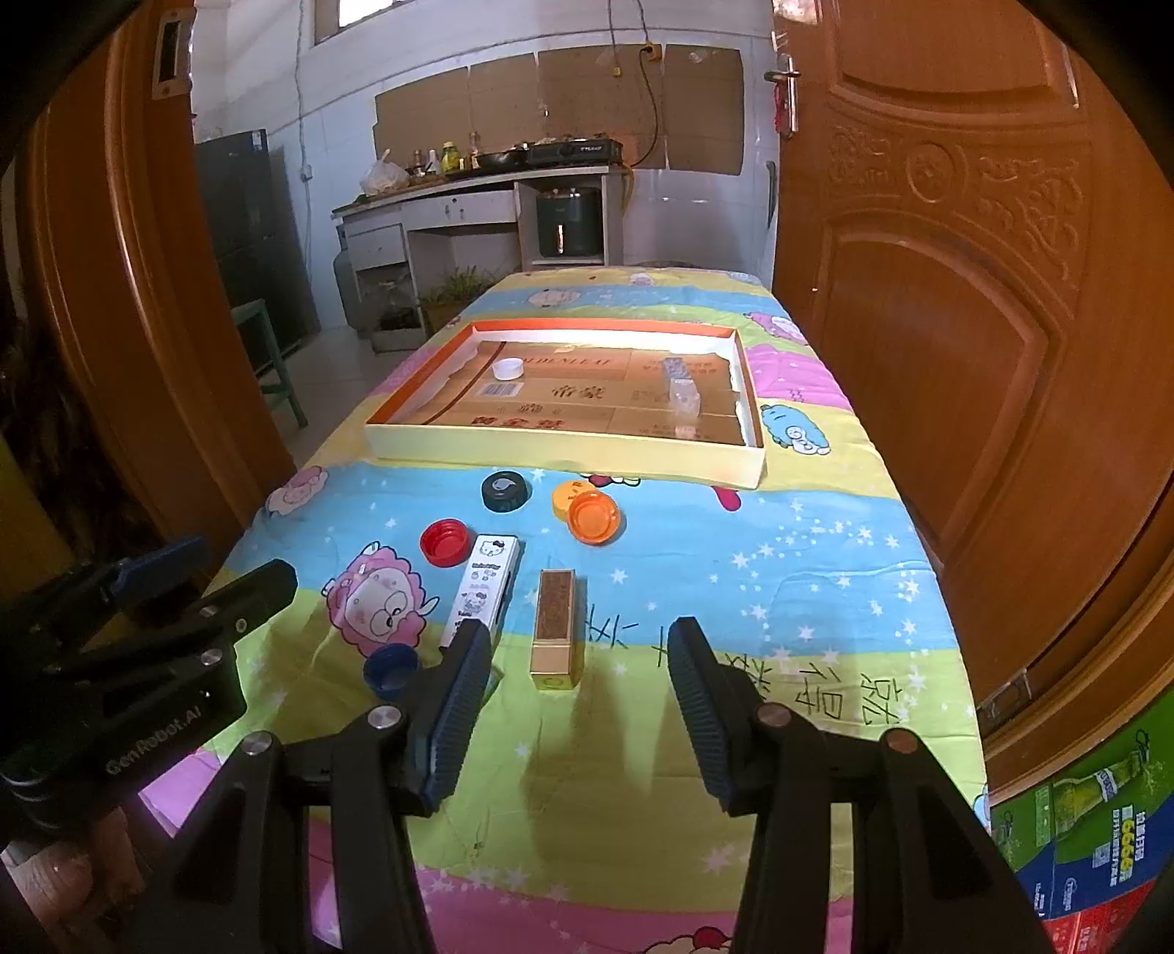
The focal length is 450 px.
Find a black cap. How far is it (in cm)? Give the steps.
Location: (503, 492)
Edges: (483, 499), (524, 483)
Apparent size = sqrt((524 - 483)^2 + (499 - 483)^2) = 44 px
True size: about 2.9 cm
Distance = focal length * true size / apparent size = 450 * 2.9 / 44 = 29.7 cm
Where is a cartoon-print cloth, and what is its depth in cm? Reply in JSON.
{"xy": [580, 833], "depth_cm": 15.1}
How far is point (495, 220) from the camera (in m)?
1.436
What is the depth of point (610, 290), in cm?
66.4
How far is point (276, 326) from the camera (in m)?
2.151
